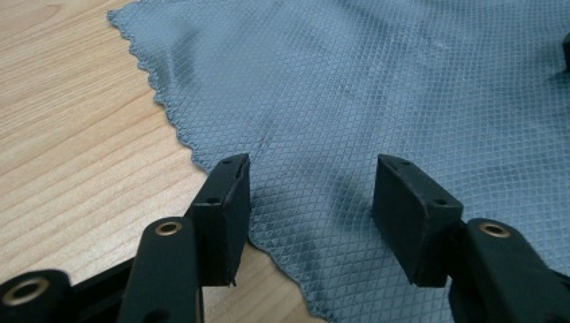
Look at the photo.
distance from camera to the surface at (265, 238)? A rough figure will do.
9 centimeters
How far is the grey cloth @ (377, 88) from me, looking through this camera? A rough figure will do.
14 centimeters
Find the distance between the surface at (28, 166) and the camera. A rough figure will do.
12 centimeters
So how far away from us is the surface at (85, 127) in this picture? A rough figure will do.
13 centimeters
